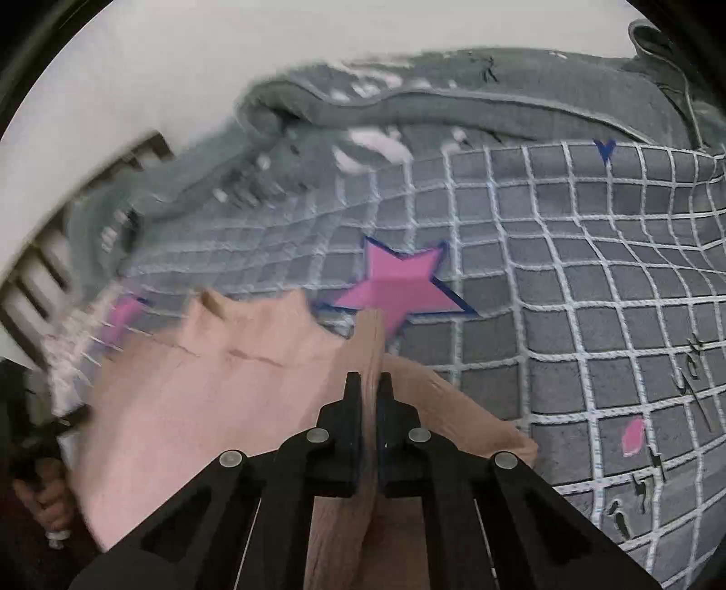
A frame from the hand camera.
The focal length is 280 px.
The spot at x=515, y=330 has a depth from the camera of 16 cm.
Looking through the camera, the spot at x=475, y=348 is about 16 cm away.
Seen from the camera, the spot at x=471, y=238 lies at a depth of 23 cm.
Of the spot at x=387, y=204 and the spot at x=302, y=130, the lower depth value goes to the spot at x=387, y=204.
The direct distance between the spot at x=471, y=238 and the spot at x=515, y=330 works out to 10 cm.
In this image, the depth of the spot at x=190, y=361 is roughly 20 cm.
